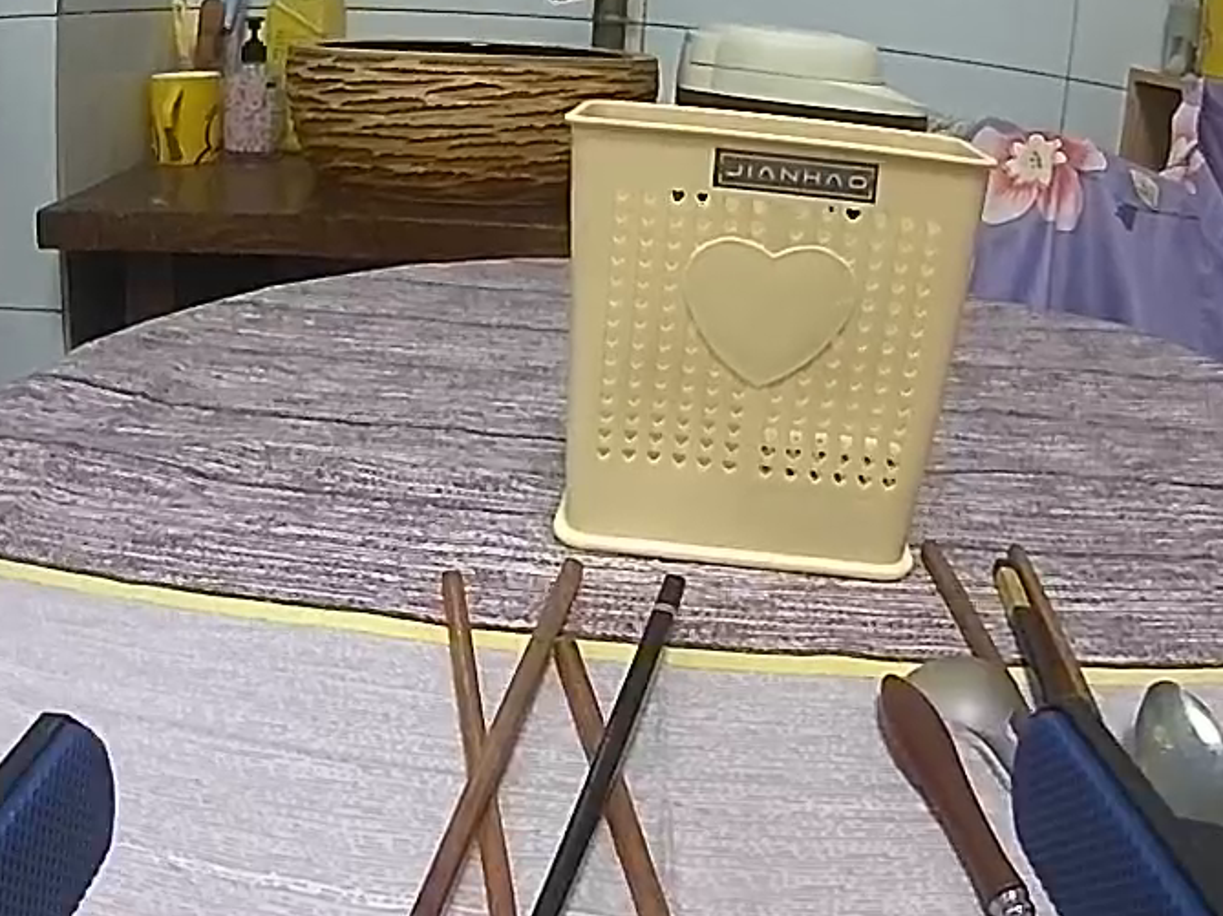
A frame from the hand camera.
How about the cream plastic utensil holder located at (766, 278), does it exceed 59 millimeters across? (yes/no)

yes

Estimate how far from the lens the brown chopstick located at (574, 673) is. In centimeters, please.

about 32.4 centimeters

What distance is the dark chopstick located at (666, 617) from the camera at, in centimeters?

about 33.9 centimeters

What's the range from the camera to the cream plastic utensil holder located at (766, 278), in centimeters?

about 36.3 centimeters

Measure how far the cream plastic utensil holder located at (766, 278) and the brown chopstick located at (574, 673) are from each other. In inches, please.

about 5.6 inches

